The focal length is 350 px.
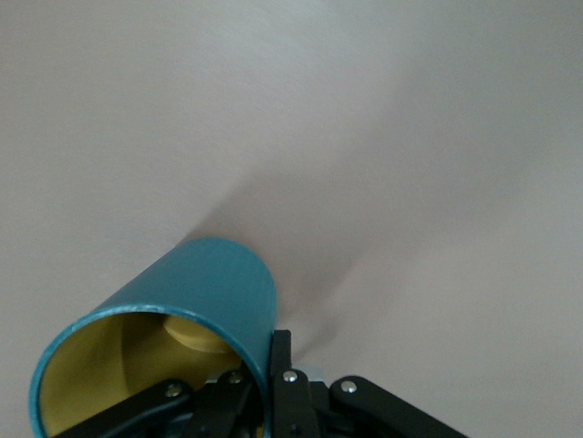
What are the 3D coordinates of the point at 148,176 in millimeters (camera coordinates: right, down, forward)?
(-83, -25, 203)

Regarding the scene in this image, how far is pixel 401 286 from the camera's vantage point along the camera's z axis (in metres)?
0.214

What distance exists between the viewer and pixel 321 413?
0.348 ft

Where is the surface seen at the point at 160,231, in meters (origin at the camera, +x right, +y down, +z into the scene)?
(-0.079, 0.006, 0.208)

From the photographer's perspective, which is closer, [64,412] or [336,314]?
[64,412]

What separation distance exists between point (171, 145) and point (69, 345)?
0.113 m

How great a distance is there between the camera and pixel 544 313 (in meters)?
0.217

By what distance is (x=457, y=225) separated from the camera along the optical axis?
207 millimetres

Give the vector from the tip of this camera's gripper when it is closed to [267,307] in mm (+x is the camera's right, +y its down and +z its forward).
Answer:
(-2, -18, 7)

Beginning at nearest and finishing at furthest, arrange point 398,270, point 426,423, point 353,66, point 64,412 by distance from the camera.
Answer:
1. point 426,423
2. point 64,412
3. point 353,66
4. point 398,270

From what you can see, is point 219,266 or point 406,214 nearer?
point 219,266

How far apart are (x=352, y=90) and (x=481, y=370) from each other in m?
0.192

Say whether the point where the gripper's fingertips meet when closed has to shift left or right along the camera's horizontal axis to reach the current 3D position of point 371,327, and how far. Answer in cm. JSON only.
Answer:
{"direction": "right", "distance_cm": 5.9}

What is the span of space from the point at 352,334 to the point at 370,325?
0.012m

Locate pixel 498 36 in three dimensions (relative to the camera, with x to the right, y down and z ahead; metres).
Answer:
(0.110, -0.098, 0.187)

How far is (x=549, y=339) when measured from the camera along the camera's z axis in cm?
22.0

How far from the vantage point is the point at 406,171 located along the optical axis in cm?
20.1

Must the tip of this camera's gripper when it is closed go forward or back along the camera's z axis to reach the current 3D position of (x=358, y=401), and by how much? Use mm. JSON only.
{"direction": "back", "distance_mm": 62}

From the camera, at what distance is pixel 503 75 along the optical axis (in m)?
0.190

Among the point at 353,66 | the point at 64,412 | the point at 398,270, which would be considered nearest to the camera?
the point at 64,412

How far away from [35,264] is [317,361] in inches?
7.23

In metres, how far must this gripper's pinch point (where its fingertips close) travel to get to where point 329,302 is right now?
0.063

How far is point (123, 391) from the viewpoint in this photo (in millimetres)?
163

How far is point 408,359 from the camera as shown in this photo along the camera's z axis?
0.223m

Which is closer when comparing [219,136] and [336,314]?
[219,136]

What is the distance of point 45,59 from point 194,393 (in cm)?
19.3

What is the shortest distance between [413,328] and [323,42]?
0.175m
